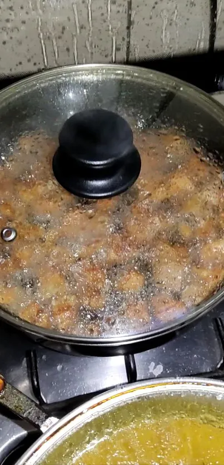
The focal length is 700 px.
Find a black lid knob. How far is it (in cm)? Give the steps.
Location: (96, 154)
Opposite edges: (95, 110), (97, 198)
Span in the image = √((97 − 95)² + (198 − 110)²) = 88 px
Physical span ≈ 7.4 cm
Depth = focal length × physical span / span in the image = 700 × 7.4 / 88 = 58.9 cm
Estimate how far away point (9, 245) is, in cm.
59.2
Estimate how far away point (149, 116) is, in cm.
66.6
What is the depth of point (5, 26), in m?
0.722
